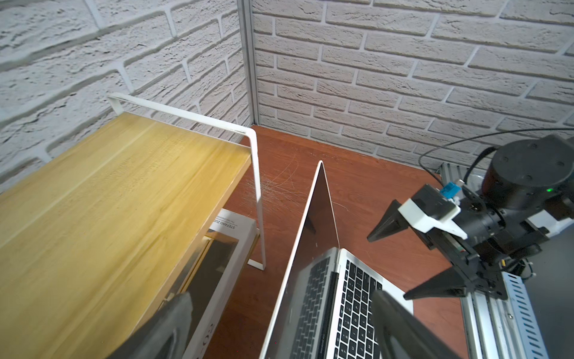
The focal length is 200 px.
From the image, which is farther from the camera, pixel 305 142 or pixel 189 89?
pixel 305 142

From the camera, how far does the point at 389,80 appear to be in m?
0.595

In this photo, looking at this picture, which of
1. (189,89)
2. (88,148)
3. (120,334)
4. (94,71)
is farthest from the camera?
(189,89)

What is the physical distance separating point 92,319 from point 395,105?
2.503ft

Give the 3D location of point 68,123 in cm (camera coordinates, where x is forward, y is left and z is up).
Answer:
(29.7, 31.8, 8.4)

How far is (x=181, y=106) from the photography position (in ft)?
1.569

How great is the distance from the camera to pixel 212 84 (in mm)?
556

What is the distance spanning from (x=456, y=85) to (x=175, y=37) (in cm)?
70.6

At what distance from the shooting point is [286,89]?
28.69 inches

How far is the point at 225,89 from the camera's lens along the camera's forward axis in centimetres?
61.2

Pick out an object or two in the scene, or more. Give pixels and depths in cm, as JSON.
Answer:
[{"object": "white box", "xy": [223, 257], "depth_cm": 29.8}]

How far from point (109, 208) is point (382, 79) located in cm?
69.1

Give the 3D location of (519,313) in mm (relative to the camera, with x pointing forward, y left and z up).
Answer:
(432, -512, -262)

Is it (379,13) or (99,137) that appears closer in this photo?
(99,137)

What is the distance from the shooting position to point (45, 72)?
0.261 metres

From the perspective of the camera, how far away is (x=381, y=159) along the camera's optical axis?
0.720m

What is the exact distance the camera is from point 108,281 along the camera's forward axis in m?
0.154

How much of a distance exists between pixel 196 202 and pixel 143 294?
7.8cm
